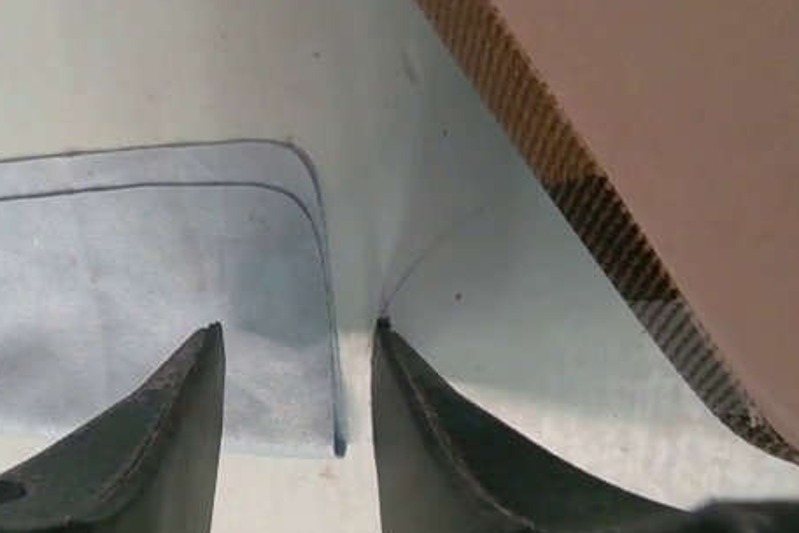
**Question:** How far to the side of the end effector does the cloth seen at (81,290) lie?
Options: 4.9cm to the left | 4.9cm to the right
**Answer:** 4.9cm to the left

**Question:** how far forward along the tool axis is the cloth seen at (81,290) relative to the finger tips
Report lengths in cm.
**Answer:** 2.3cm

